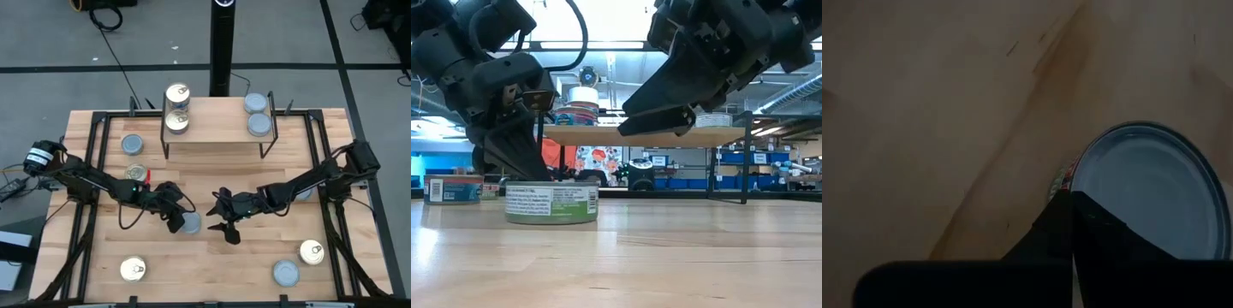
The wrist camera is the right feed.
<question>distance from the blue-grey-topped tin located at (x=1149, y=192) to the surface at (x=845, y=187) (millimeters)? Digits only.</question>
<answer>129</answer>
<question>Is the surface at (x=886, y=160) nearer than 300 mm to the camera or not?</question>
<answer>yes</answer>
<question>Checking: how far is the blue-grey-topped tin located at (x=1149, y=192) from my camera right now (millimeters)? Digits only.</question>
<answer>123</answer>
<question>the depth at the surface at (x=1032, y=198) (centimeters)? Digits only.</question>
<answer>13.5</answer>
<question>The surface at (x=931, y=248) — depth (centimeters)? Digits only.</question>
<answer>11.8</answer>
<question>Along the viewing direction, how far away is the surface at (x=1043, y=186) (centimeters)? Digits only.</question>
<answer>13.8</answer>
